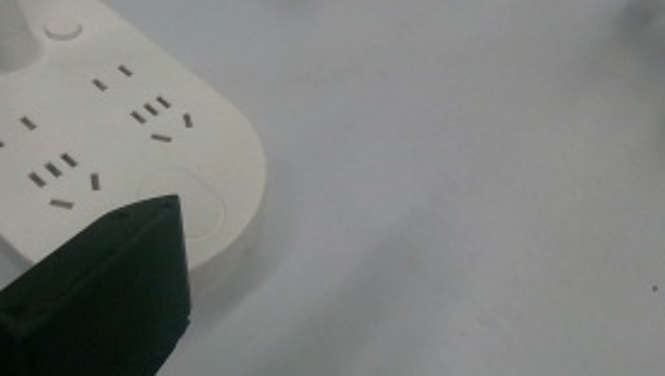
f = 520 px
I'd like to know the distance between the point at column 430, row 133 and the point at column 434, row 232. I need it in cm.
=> 6.1 cm
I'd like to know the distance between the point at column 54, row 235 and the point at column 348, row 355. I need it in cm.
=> 11.8 cm
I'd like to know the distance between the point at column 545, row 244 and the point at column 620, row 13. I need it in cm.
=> 23.4 cm
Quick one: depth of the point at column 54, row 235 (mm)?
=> 191 mm
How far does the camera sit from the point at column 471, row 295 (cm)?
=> 23.7 cm
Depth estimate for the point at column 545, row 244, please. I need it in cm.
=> 25.8 cm
